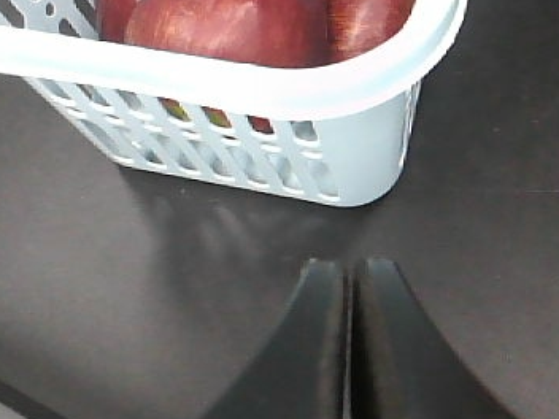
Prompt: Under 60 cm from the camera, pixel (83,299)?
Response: yes

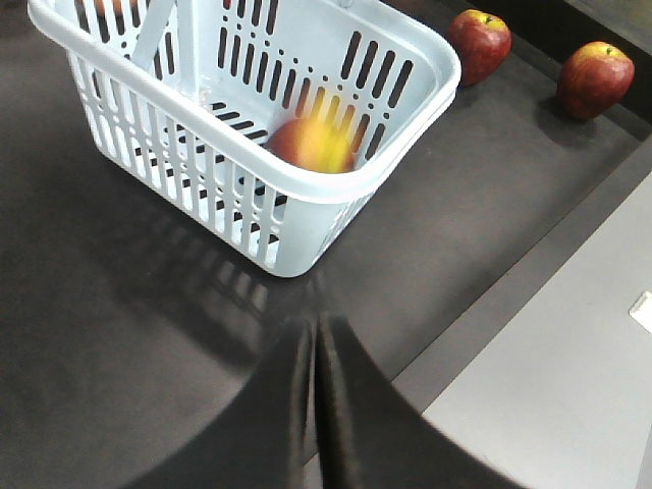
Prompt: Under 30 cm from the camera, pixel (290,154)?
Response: no

